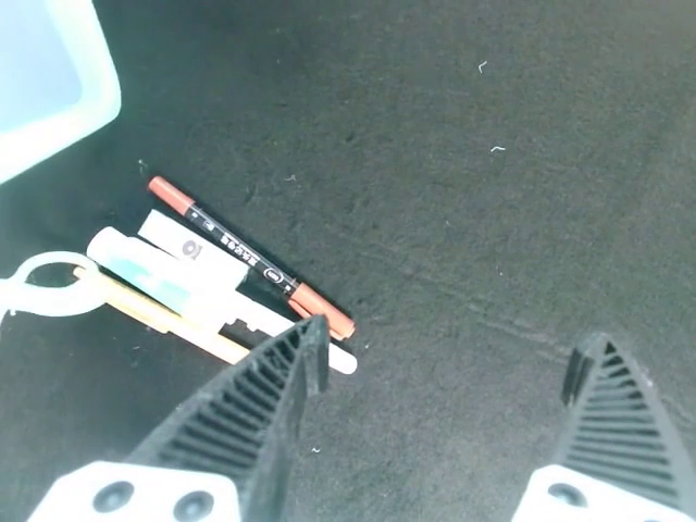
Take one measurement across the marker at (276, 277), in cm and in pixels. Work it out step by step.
Actual size ≈ 14.8 cm
Opposite edges: (152, 178), (349, 336)
Size in pixels = √((349 - 152)² + (336 - 178)²) = 253 px
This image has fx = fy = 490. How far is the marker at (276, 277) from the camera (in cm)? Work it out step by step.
Distance from the camera = focal length × actual size / size in pixels = 490 × 14.8 / 253 = 28.7 cm
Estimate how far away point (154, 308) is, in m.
0.285
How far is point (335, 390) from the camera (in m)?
0.298
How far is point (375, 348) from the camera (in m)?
0.300
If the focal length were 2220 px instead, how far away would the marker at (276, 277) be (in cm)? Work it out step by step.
Distance from the camera = focal length × actual size / size in pixels = 2220 × 14.8 / 253 = 129.9 cm
